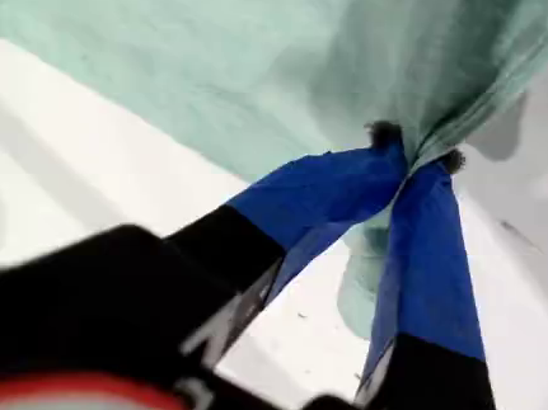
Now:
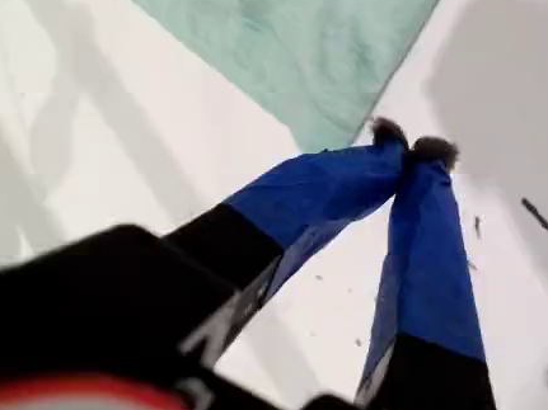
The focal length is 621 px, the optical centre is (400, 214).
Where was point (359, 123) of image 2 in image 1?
hidden
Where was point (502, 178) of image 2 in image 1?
[481, 200]
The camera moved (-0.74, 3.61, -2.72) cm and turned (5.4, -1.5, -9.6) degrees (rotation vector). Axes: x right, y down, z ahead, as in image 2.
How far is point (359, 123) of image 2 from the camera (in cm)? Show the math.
Same point in image 1: hidden, so can't triangulate
Estimated depth ≈ 27.3 cm
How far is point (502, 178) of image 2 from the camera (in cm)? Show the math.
Same point in image 1: (481, 200)
Lens distortion: small
Without the rotation = (481, 200) rotated by (-5.4, 1.5, 9.6) degrees = (494, 274)
Shift in y = 274 − 178 = 96 px
Pixels from centre = 274 − 214 = 60 px
Depth = (focal length × move down − pixels from centre × move ahead) / shift = (621 × 3.61 − 60 × (-2.72)) / 96 = (2241.81 − (-163.2)) / 96 = 2405.01 / 96 = 25.1 cm
